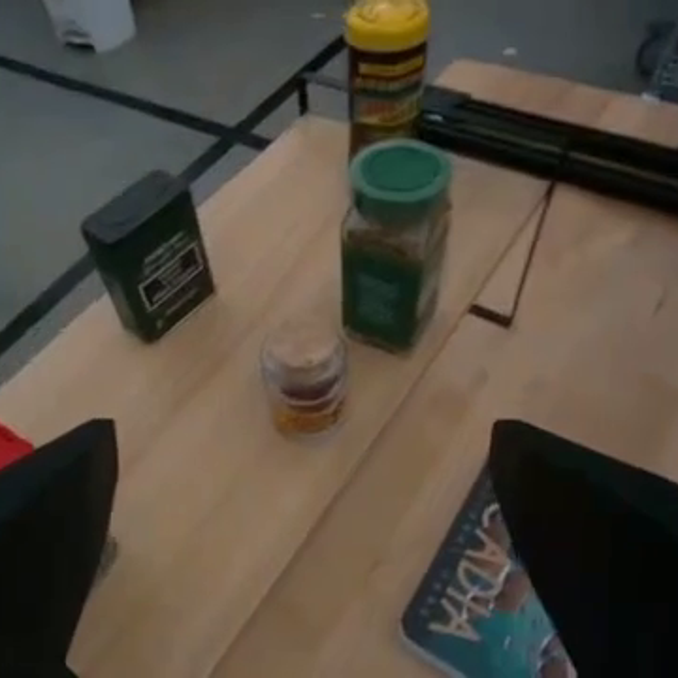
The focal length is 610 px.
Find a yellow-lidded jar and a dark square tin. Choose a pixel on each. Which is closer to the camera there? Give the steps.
Yellow-lidded jar: pixel (387, 55), depth ≈ 36.2 cm
Dark square tin: pixel (147, 255), depth ≈ 32.1 cm
Depths: 32.1 < 36.2
Closer: dark square tin
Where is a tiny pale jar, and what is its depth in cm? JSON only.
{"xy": [302, 377], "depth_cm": 27.6}
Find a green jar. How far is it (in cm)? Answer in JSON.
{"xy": [400, 245], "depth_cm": 27.4}
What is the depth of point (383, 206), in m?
0.260
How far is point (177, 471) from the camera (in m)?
0.309
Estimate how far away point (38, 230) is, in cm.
194.8
